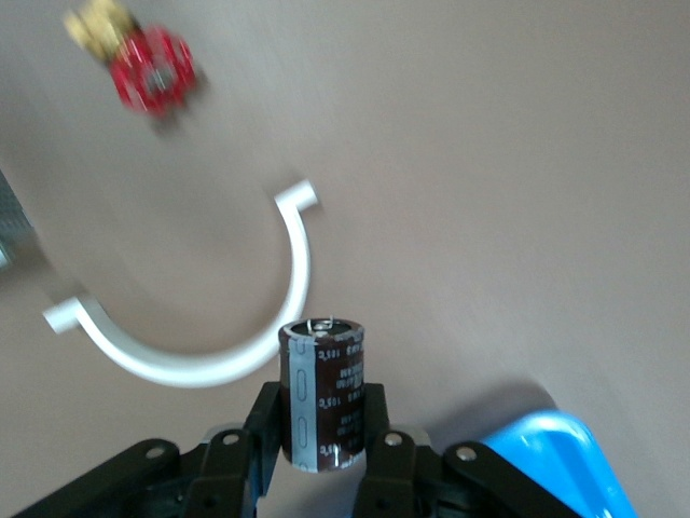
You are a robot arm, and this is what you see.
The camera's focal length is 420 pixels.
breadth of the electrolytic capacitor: 2.8 centimetres
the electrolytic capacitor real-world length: 5.0 centimetres
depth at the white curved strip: 30.1 centimetres
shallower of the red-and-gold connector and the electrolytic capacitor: The electrolytic capacitor
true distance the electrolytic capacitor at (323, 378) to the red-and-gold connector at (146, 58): 21.3 centimetres
